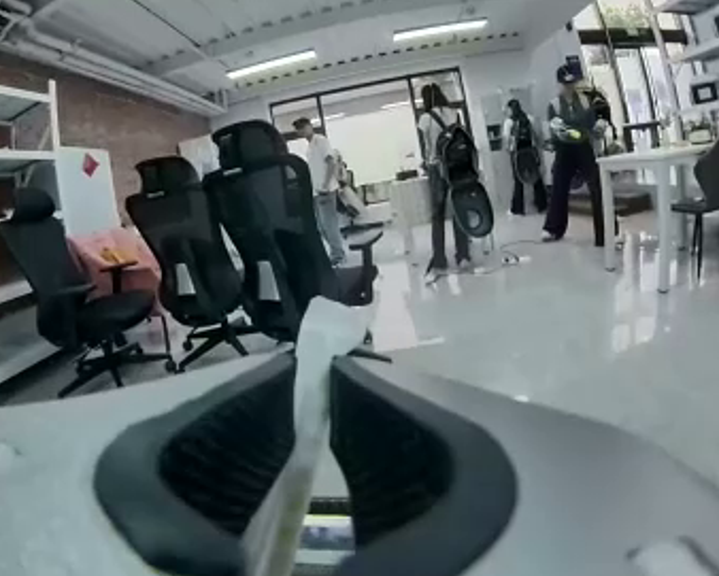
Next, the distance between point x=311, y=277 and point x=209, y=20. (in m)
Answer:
Roughly 3.26 meters.
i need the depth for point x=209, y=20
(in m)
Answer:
It's roughly 2.34 meters from the lens.
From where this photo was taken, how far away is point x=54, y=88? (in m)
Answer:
It's 1.34 meters away.
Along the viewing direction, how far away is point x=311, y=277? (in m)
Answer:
Somewhere near 1.17 meters.
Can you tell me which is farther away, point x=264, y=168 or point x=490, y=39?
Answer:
That's point x=490, y=39.
